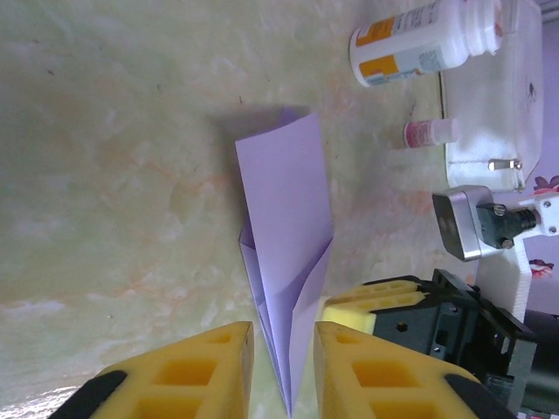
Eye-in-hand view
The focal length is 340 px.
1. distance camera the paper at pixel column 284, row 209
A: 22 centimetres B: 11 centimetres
A
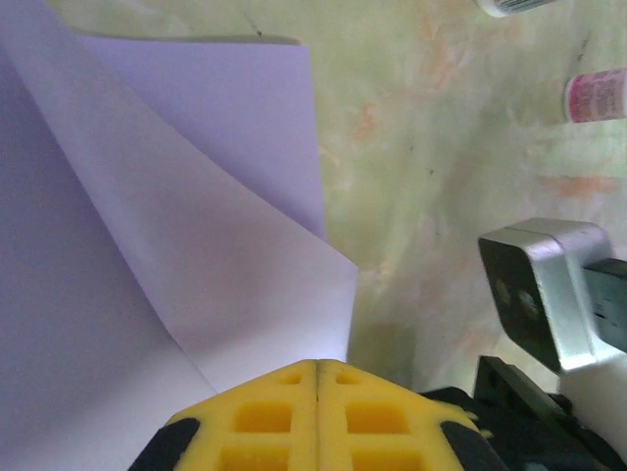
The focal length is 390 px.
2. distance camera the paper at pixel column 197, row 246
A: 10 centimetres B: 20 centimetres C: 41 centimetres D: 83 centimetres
A
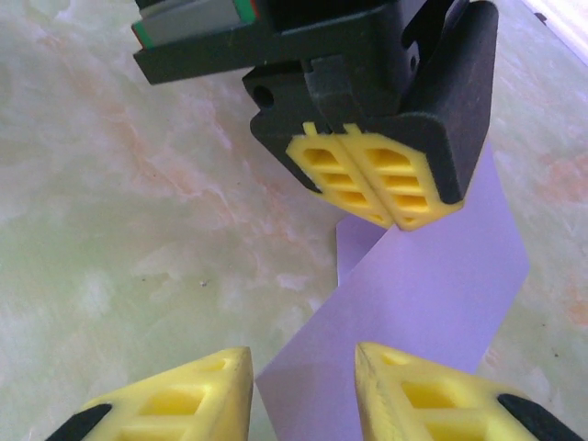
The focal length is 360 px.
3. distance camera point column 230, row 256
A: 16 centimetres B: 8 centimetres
A
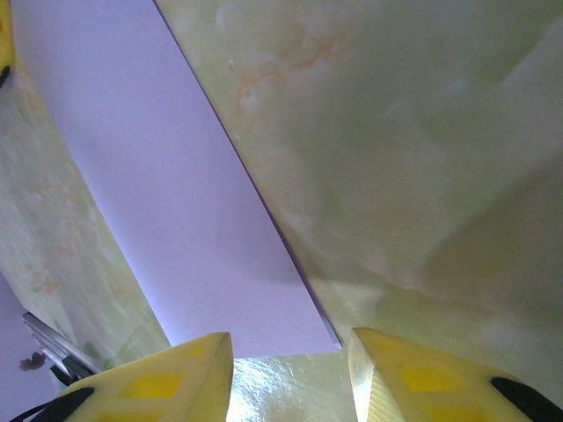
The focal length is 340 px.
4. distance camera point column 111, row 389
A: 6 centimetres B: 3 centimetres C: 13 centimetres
A
